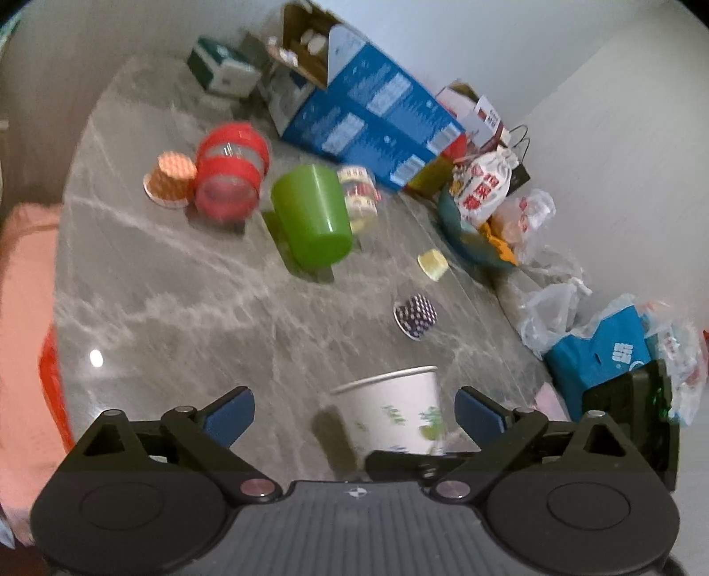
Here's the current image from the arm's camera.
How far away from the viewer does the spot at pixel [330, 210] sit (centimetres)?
The distance between the lens and the spot at pixel [330, 210] is 27.6cm.
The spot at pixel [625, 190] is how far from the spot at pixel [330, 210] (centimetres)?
The actual distance between the spot at pixel [330, 210] and the spot at pixel [625, 190] is close to 99.6cm.
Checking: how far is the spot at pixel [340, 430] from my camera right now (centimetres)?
The depth of the spot at pixel [340, 430] is 22.5cm.
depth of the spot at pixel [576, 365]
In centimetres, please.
The distance from the camera to the spot at pixel [576, 365] is 59.3cm.
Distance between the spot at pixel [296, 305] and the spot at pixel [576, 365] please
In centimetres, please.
The spot at pixel [296, 305] and the spot at pixel [576, 365] sit about 63.0cm from each other.
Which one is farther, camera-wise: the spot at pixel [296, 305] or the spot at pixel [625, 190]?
For the spot at pixel [296, 305] versus the spot at pixel [625, 190], the deeper object is the spot at pixel [625, 190].
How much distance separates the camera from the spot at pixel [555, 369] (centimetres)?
The spot at pixel [555, 369] sits 65.4cm from the camera.
